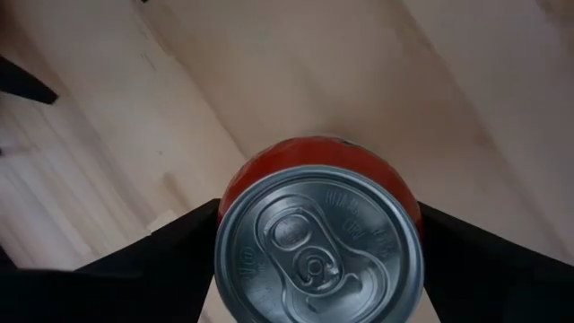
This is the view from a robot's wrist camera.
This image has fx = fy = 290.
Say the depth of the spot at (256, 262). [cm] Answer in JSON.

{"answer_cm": 8.3}

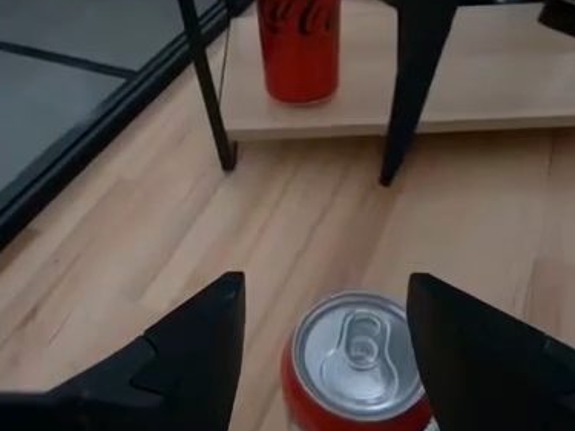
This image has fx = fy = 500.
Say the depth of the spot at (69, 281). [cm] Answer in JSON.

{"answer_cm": 37.3}

